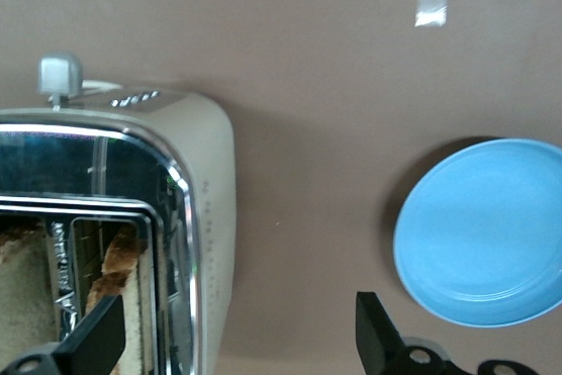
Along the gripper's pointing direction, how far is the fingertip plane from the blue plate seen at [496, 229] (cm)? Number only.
22.5
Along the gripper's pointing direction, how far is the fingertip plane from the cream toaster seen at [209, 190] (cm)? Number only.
9.0
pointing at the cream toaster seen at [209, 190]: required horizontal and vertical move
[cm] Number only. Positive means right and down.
-2.7, -3.0
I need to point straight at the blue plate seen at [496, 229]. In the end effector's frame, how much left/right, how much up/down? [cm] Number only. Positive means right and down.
24.1, 3.5
